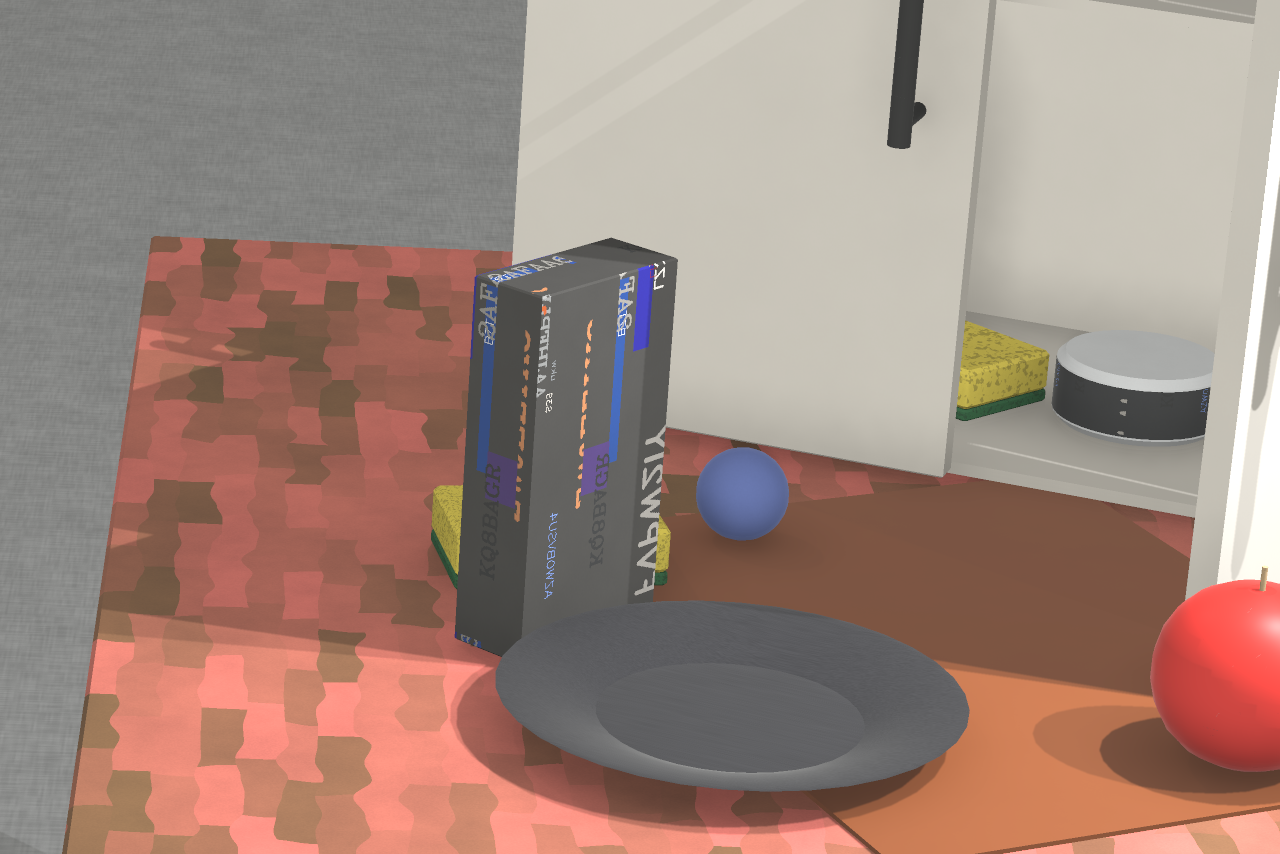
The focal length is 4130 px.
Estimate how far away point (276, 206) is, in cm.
458.8
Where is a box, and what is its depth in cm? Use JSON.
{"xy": [563, 438], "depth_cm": 172.8}
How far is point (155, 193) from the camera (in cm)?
460.4
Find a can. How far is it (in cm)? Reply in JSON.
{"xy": [1134, 387], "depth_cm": 203.1}
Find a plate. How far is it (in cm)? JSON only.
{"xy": [732, 696], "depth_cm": 172.1}
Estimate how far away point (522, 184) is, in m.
2.022
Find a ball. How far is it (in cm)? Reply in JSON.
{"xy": [742, 493], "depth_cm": 187.7}
